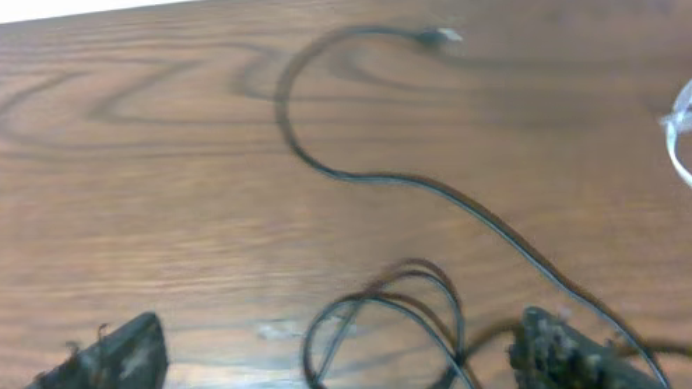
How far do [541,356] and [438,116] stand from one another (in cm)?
32.3

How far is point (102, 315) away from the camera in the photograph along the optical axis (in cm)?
38.0

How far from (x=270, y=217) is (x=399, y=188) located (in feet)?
0.36

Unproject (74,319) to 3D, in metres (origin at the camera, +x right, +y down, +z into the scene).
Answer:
(-0.235, 0.108, 0.381)

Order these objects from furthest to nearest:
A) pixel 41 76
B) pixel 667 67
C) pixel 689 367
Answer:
pixel 41 76 → pixel 667 67 → pixel 689 367

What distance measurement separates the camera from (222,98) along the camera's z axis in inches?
16.09

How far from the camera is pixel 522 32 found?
39.7cm

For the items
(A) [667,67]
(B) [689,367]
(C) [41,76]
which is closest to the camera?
(B) [689,367]

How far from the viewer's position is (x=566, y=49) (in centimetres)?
39.1

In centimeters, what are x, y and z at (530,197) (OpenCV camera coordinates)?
(14.8, 0.3, 37.0)

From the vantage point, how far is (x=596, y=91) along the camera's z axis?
0.38 metres

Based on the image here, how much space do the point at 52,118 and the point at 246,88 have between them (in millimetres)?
191

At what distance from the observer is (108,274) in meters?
0.39

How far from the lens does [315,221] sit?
38.0cm

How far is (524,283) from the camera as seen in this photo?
358 millimetres

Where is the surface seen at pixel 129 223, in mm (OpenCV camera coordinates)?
(-192, 25, 394)

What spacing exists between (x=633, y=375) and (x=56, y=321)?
43.8 cm

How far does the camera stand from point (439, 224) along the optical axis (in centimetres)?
37.2

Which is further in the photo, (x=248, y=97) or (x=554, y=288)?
(x=248, y=97)

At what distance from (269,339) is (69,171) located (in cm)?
24.2

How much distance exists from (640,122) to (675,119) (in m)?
0.03

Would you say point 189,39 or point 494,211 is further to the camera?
point 189,39
